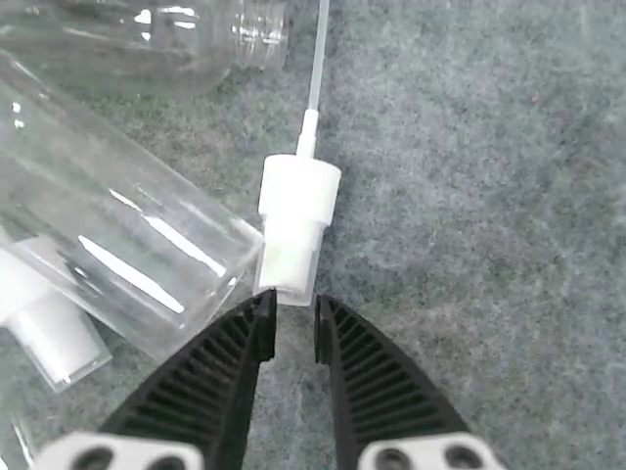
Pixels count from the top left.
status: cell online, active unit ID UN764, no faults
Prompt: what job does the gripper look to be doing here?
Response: It looks like it's going for a white spray pump top, maybe to fit it to a bottle.

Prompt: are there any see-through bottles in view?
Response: yes, clear ones

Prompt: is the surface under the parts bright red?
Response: No, it's a mottled grey.

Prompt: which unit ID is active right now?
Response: UN764

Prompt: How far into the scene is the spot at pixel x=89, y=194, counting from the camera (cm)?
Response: 14.6

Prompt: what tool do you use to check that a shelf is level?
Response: a spirit level

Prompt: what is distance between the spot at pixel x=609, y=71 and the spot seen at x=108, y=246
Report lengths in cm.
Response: 17.5

